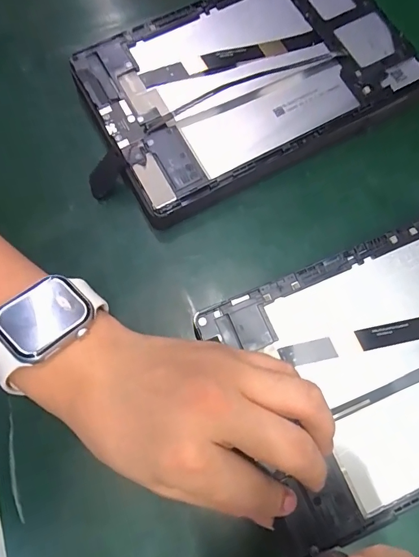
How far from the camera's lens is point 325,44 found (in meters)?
0.300

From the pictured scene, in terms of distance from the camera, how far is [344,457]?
0.753 ft

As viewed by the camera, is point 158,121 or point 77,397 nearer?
point 77,397

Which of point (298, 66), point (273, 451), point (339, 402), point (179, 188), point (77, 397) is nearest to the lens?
point (273, 451)

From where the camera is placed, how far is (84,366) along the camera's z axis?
0.693ft

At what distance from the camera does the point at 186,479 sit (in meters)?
0.172

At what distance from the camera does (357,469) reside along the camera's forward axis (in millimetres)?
228

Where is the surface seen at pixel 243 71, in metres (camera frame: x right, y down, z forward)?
(0.026, -0.158, 0.299)

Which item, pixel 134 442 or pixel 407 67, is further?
pixel 407 67

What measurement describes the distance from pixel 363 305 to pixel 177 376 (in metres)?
0.132

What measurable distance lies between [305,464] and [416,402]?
3.79 inches

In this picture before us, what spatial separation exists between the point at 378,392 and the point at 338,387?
0.024 meters

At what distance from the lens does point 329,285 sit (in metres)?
0.256

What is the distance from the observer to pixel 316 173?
0.308 metres

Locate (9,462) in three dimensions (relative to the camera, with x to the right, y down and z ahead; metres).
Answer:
(-0.127, 0.117, 0.254)

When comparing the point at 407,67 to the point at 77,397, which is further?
the point at 407,67

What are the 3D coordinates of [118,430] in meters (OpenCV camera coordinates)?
(-0.043, 0.073, 0.189)

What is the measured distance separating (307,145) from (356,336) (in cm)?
14.2

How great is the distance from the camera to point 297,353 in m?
0.245

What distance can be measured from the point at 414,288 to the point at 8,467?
0.285 m

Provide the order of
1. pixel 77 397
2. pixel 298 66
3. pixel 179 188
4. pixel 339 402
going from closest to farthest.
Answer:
pixel 77 397
pixel 339 402
pixel 179 188
pixel 298 66

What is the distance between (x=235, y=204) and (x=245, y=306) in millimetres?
87

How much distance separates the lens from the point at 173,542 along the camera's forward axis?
0.807ft
